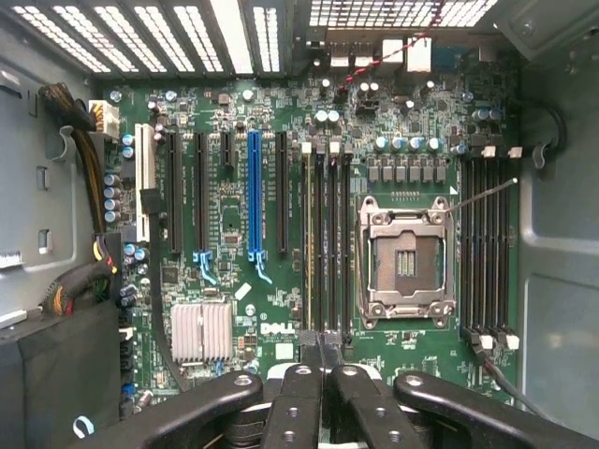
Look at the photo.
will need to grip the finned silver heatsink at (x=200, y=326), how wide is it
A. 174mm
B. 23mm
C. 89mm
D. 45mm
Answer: D
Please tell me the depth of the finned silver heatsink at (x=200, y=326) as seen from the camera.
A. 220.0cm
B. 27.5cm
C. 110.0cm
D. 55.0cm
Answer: B
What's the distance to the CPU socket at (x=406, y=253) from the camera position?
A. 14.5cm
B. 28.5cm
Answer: B
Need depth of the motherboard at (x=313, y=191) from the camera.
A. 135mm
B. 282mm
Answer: B
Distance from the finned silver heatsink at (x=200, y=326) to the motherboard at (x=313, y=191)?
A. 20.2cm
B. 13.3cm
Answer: B
